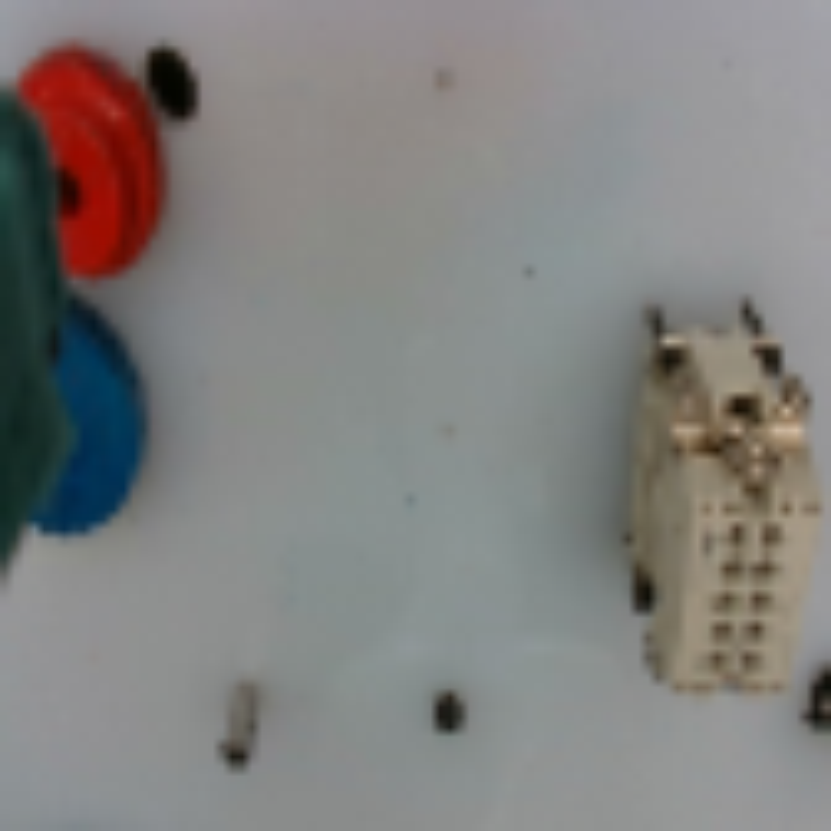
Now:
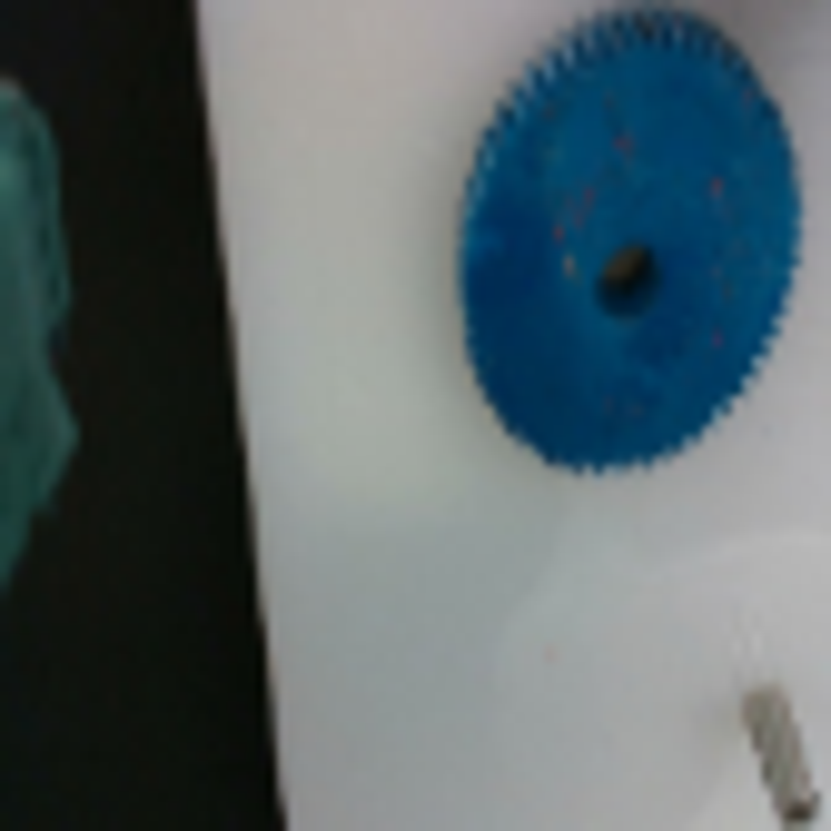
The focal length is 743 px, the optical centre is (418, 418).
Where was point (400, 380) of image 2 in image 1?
out of view
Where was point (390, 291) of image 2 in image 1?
out of view
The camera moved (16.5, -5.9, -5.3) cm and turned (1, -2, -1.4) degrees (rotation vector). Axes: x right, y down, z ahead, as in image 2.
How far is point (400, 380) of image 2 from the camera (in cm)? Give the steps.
Match in image 1: out of view, so can't triangulate
Depth ≈ 23.9 cm
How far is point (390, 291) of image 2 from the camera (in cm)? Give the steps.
Match in image 1: out of view, so can't triangulate
Depth ≈ 23.0 cm
